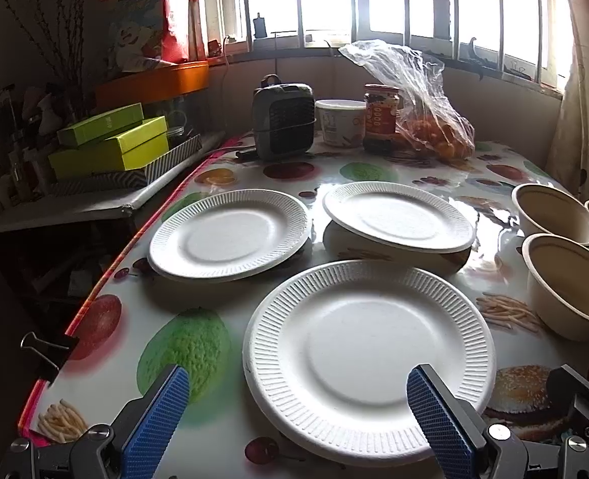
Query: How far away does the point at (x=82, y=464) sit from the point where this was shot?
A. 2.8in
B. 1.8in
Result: B. 1.8in
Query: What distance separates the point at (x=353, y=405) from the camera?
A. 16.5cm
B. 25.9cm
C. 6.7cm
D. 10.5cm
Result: A. 16.5cm
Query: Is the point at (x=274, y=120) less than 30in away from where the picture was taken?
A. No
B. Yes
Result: B. Yes
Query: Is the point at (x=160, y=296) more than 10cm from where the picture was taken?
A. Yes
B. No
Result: A. Yes
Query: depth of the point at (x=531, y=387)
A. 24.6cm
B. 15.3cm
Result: B. 15.3cm
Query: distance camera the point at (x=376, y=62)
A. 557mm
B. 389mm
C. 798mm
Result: A. 557mm
